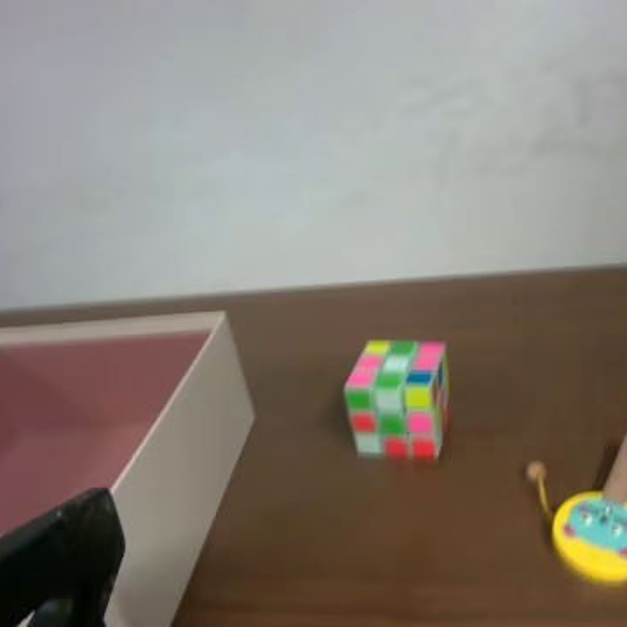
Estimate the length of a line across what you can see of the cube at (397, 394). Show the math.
Actual size ≈ 8.0 cm
Edges: (397, 340), (397, 457)
Size in the image = 457 - 340 = 117 px
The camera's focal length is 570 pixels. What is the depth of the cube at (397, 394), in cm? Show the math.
Distance from the camera = focal length * actual size / size in the image = 570 * 8.0 / 117 = 39.0 cm
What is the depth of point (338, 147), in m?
0.577
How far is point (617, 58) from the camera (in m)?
0.524
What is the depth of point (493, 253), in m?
0.618
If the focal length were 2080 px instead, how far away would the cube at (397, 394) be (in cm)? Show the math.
Distance from the camera = focal length * actual size / size in the image = 2080 * 8.0 / 117 = 142.2 cm
